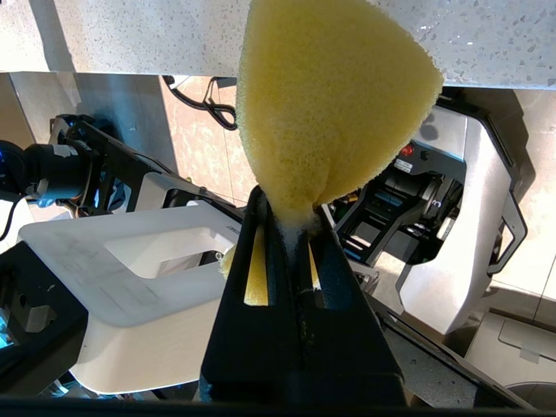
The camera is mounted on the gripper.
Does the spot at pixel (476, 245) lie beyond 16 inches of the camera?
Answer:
Yes.
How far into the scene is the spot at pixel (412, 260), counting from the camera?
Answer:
42.0 inches.
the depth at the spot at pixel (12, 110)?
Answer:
111.3 inches.
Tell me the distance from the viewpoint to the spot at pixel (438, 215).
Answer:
40.5 inches.
